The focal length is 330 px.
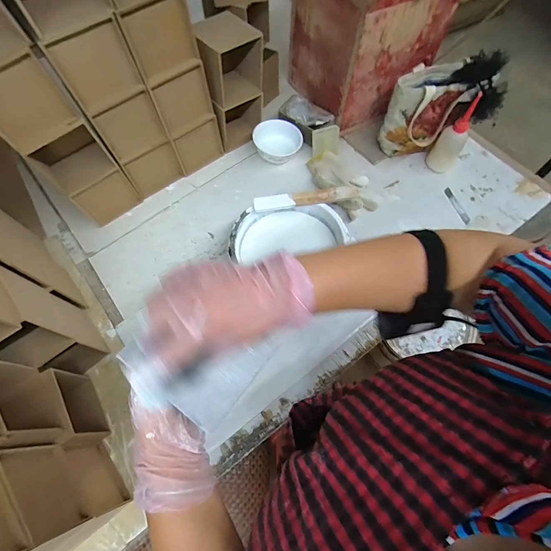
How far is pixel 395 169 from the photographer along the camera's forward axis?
79.6 cm

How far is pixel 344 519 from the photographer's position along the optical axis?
0.209 metres

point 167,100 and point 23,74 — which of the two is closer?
point 23,74

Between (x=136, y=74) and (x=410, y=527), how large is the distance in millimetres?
691

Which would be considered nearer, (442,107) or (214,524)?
(214,524)

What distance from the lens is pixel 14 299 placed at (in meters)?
0.436

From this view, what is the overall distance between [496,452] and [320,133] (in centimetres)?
71.9

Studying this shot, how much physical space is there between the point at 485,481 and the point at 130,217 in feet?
2.473

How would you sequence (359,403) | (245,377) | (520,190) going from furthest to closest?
(520,190) > (245,377) > (359,403)

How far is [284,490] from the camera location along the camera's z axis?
0.886 ft

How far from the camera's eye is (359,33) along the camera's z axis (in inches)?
24.86

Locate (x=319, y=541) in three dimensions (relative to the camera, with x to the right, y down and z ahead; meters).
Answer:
(0.029, 0.174, 0.208)

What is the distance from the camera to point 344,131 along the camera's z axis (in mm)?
821

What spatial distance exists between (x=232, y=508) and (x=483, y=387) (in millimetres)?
647

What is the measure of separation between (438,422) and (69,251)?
30.26 inches

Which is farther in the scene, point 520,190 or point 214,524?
point 520,190

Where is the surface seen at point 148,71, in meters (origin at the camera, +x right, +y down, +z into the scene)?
(-0.216, -0.346, 0.569)

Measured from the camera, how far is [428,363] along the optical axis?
28.1cm

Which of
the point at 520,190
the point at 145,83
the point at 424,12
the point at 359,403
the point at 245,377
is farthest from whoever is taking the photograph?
the point at 520,190

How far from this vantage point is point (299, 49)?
81.1 cm

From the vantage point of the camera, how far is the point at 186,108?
0.659 meters

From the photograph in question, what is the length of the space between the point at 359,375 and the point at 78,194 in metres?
1.055

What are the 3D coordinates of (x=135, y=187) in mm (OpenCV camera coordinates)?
(-302, -190, 719)
